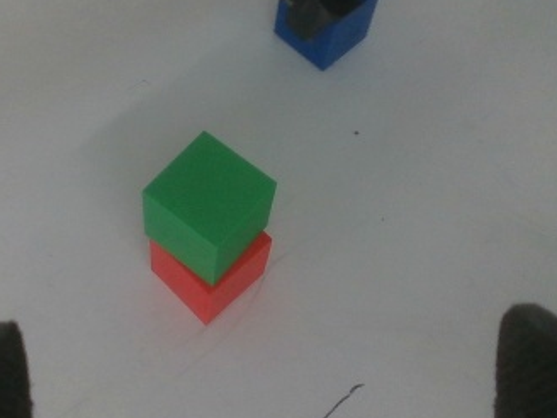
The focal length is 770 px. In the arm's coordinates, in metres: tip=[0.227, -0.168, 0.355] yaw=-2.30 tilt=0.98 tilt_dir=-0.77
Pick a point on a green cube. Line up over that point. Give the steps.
Green cube: at (206, 204)
Spot straight below the gripper: below the picture
Offset right in the picture ≈ -0.012 m
Offset up in the picture ≈ 0.160 m
Picture right, in the arm's axes = (cos(yaw), sin(yaw)) = (cos(-2.30), sin(-2.30)) = (-0.666, -0.746)
Picture up, in the arm's axes = (-sin(yaw), cos(yaw)) = (0.746, -0.666)
Move = offset right × picture right + offset up × picture up = -0.012 × (-0.666, -0.746) + 0.160 × (0.746, -0.666) = (0.127, -0.098) m
Goal = tip + move = (0.227, -0.168) + (0.127, -0.098) = (0.354, -0.266) m
Distance to move = √(0.127² + (-0.098)²) = 0.160 m
Lined up to begin with (within 0.02 m)? 0.160 ≥ 0.02, so no
